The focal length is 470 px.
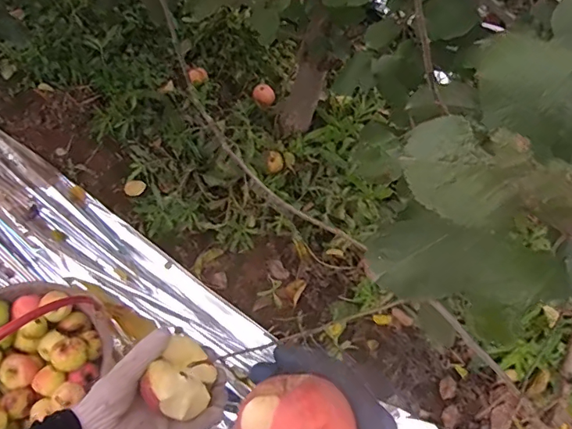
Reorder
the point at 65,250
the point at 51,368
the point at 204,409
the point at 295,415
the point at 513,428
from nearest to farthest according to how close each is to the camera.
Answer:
the point at 295,415, the point at 204,409, the point at 51,368, the point at 513,428, the point at 65,250

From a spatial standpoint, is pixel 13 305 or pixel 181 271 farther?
pixel 181 271

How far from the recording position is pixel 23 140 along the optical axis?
4.573 ft

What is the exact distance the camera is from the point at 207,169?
1.391m

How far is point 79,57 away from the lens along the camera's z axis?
5.205 feet

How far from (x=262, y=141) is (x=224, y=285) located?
493 millimetres

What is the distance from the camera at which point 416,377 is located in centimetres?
124.4

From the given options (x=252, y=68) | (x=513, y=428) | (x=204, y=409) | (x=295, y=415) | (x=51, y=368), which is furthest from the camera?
(x=252, y=68)

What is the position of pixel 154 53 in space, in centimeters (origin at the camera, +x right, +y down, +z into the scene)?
(-50.4, -61.3, 175.4)

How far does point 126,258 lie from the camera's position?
4.485 feet

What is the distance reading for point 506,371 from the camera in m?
1.238

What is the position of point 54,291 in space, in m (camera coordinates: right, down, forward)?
(-0.593, 0.195, 1.189)

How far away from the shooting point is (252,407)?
31.7 centimetres

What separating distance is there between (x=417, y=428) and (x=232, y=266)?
62.2 centimetres

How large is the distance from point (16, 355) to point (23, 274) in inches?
11.52

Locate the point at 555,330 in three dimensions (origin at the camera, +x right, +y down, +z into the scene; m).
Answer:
(0.666, 0.285, 1.233)

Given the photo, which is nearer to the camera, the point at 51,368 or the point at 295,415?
the point at 295,415

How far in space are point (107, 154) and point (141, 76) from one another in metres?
0.308

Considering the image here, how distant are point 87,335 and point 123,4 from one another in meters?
1.189

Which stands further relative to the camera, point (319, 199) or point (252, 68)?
point (252, 68)

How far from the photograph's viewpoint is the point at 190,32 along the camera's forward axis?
169.8 cm

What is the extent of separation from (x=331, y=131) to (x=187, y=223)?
557 millimetres

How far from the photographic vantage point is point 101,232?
53.77 inches
